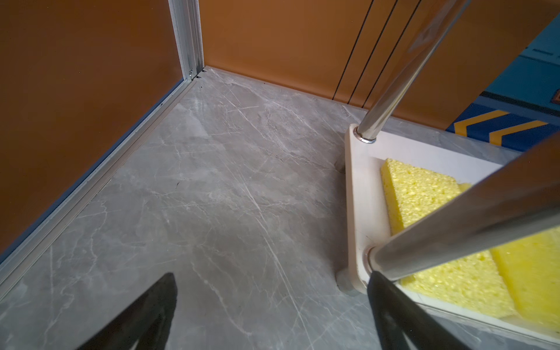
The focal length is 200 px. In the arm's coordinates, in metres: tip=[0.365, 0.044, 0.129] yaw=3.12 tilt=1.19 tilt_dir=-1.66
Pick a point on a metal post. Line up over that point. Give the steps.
Metal post: at (446, 11)
Where the gripper would land: (250, 319)
Offset right in the image ≈ 0.130 m
Offset up in the image ≈ 0.169 m
Image right, in the arm's axes = (cos(yaw), sin(yaw)) = (cos(3.12), sin(3.12)) = (-1.000, 0.022)
Image up, in the arm's axes = (-sin(yaw), cos(yaw)) = (-0.022, -1.000)
Move = offset right * image right + offset up * image up = 0.130 * (-1.000, 0.022) + 0.169 * (-0.022, -1.000) = (-0.134, -0.166) m
New position = tip + move = (0.365, 0.044) + (-0.134, -0.166) = (0.231, -0.122) m
Length of the move = sqrt((-0.134)^2 + (-0.166)^2) = 0.213 m
Lined up before the move (within 0.02 m)? 0.213 >= 0.02, so no
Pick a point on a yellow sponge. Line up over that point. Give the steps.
Yellow sponge: at (465, 282)
Where the gripper would land: (250, 319)
Offset right in the image ≈ 0.150 m
Offset up in the image ≈ 0.012 m
Image right, in the arm's axes = (cos(yaw), sin(yaw)) = (cos(3.12), sin(3.12)) = (-1.000, 0.022)
Image up, in the arm's axes = (-sin(yaw), cos(yaw)) = (-0.022, -1.000)
Move = offset right * image right + offset up * image up = 0.150 * (-1.000, 0.022) + 0.012 * (-0.022, -1.000) = (-0.150, -0.009) m
New position = tip + move = (0.365, 0.044) + (-0.150, -0.009) = (0.215, 0.035) m
Length of the move = sqrt((-0.150)^2 + (-0.009)^2) = 0.150 m
Lined up before the move (within 0.02 m)? 0.150 >= 0.02, so no
